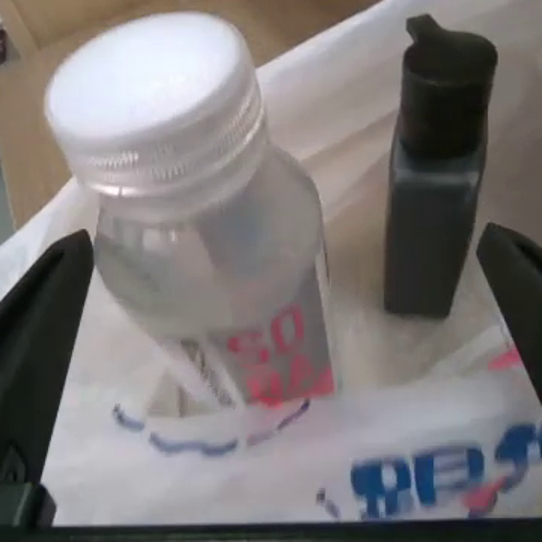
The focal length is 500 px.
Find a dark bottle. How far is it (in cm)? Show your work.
Location: (437, 166)
Edges: (391, 162), (482, 173)
Size in the image = sqrt((482 - 391)^2 + (173 - 162)^2) = 92 px
Real size ≈ 3.4 cm
Distance = focal length * real size / size in the image = 500 * 3.4 / 92 = 18.5 cm
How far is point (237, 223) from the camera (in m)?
0.10
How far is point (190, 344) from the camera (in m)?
0.11
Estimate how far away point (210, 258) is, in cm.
9.8
